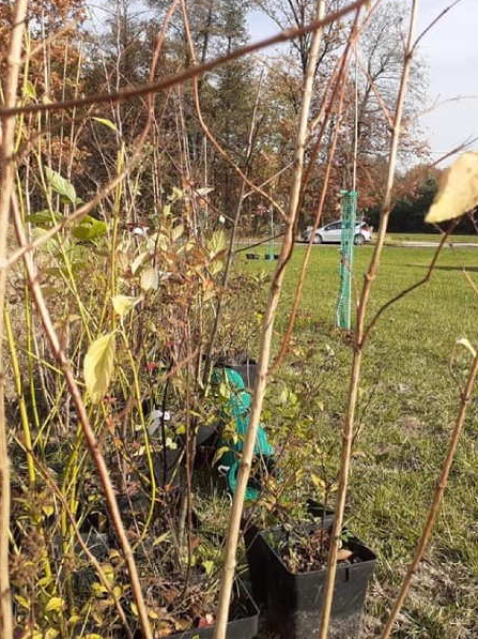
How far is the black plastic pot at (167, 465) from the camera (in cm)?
237.7
